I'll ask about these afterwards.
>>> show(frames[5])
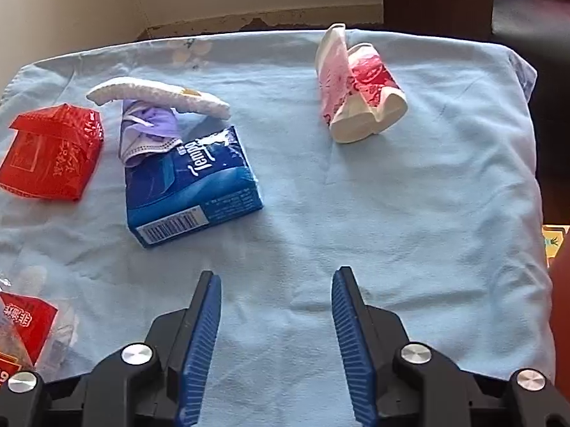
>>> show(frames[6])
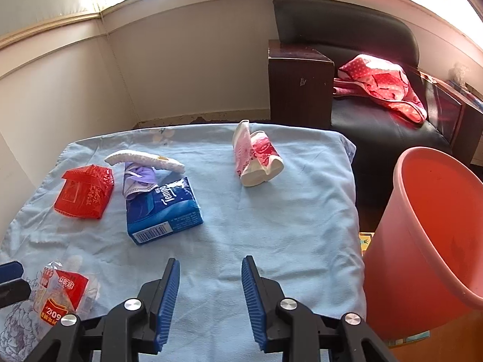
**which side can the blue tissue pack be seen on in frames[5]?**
Left

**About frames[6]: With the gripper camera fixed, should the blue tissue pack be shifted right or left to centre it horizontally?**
Right

